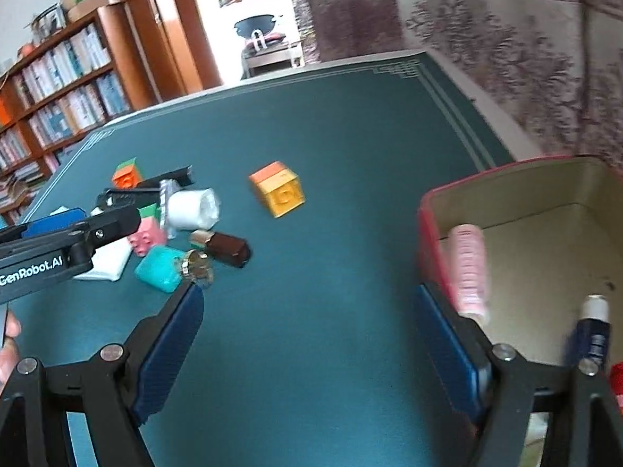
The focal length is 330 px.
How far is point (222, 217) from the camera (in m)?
0.322
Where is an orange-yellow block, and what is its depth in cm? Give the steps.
Location: (276, 184)
Opposite edges: (266, 166), (290, 210)
Apparent size = √((290 − 266)² + (210 − 166)²) = 50 px
Physical size ≈ 4.7 cm
Depth = focal length × physical size ÷ apparent size = 330 × 4.7 ÷ 50 = 31.0 cm
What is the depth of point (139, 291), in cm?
26.7
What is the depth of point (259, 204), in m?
0.326
